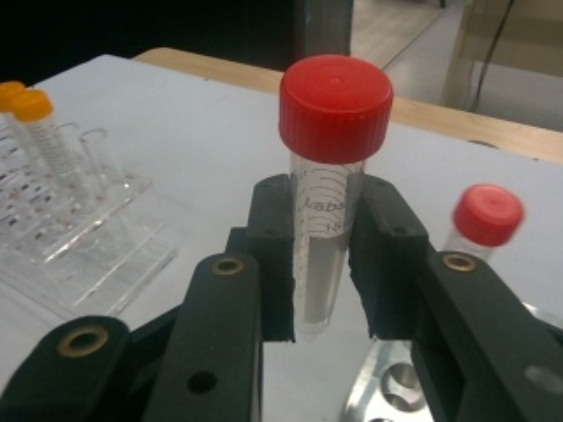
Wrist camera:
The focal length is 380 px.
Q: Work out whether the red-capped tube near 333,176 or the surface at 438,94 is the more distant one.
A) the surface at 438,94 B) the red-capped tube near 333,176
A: A)
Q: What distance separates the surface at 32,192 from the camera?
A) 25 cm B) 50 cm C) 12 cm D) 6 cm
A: A)
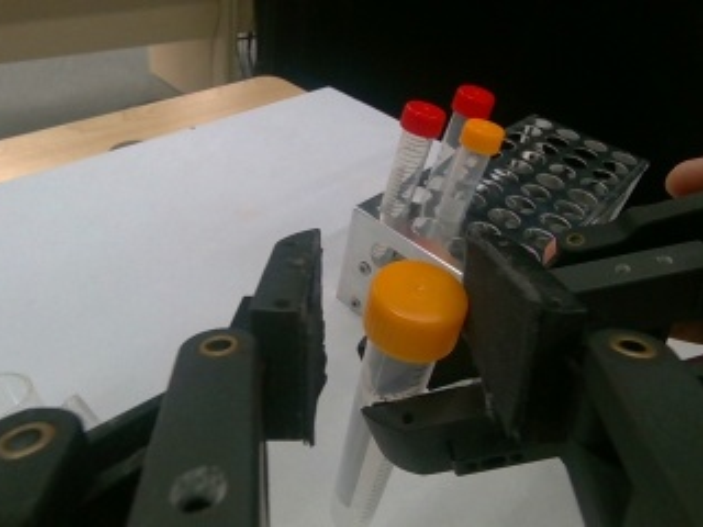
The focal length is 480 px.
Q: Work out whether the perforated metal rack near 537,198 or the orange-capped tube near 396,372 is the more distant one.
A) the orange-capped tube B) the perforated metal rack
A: B)
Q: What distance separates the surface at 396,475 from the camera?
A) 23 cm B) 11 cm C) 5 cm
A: A)
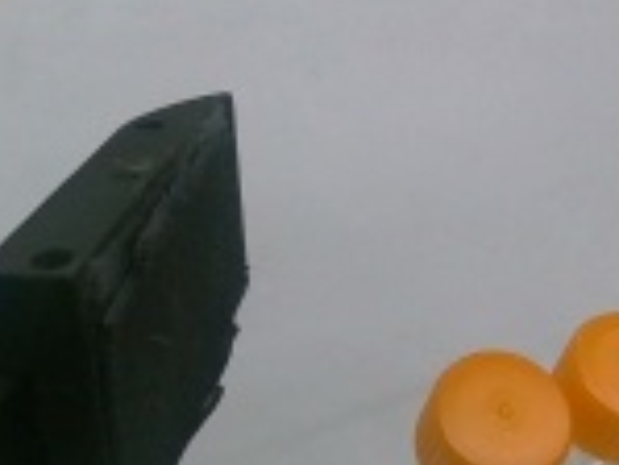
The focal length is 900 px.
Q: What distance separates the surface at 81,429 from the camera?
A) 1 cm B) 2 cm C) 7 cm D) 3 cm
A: C)
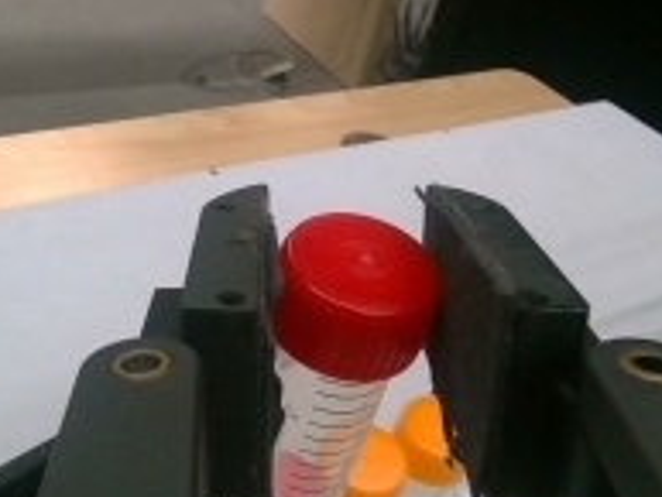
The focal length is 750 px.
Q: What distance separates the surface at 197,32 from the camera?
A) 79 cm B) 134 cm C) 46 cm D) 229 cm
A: D)
